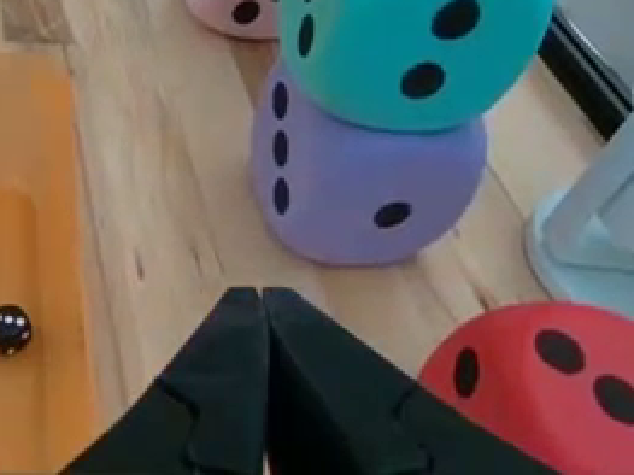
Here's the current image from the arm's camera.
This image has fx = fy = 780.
**Question:** How far from the camera would you say point (403, 341) is, in cm?
**Answer:** Point (403, 341) sits about 36.0 cm away.

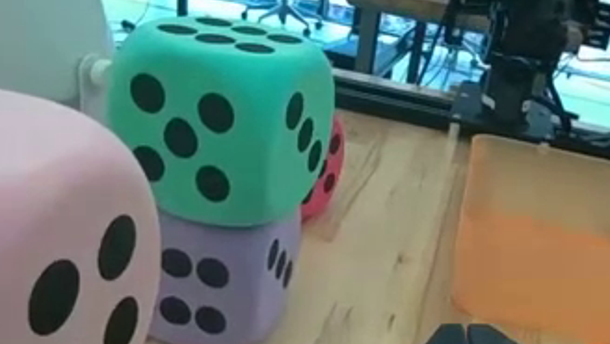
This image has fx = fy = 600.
**Question:** How far from the camera would you say point (456, 103) is, in cm?
**Answer:** Point (456, 103) sits about 73.5 cm away.

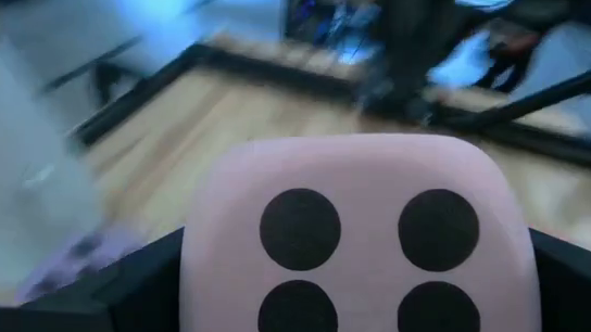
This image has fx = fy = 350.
**Question:** How far from the camera would you say point (418, 291) is, in cm?
**Answer:** Point (418, 291) sits about 7.1 cm away.

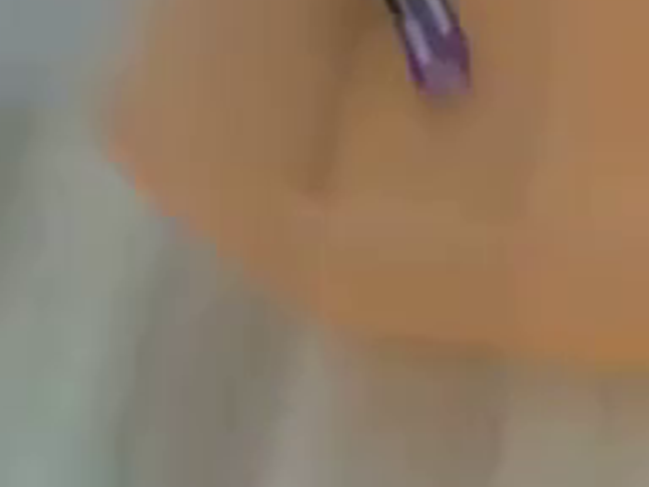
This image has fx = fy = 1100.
**Question:** How far from the camera would you say point (312, 465) is, in cm?
**Answer:** Point (312, 465) sits about 22.6 cm away.

